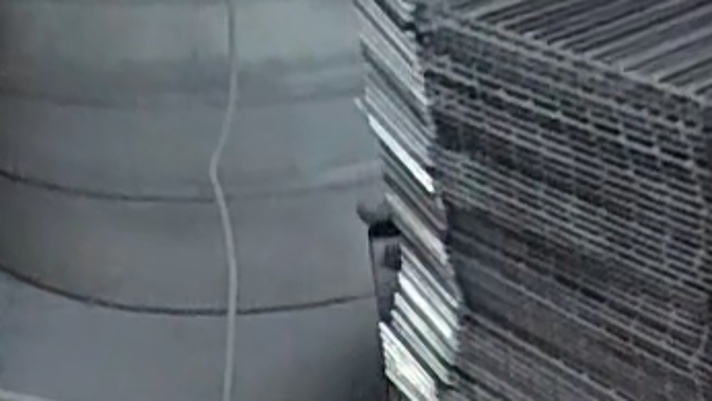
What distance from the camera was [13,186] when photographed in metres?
1.758

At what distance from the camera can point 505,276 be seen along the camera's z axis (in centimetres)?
67.5

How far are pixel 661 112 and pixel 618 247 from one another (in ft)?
0.266

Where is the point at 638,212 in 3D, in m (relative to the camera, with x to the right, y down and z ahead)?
(0.139, 0.006, 0.577)

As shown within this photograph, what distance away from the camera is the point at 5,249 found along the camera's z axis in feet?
5.972

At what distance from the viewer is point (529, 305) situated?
0.670m

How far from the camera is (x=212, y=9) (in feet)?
4.721

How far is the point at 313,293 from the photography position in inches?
69.68

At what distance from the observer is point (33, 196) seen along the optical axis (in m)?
1.761

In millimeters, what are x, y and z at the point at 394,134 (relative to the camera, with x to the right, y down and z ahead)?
(21, -36, 656)

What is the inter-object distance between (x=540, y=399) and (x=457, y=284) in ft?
0.280

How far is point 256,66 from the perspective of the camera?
152.5 centimetres

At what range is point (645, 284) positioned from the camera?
0.588 meters

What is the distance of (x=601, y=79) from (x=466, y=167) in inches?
4.34

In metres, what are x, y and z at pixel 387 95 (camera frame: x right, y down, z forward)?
(0.018, -0.056, 0.647)
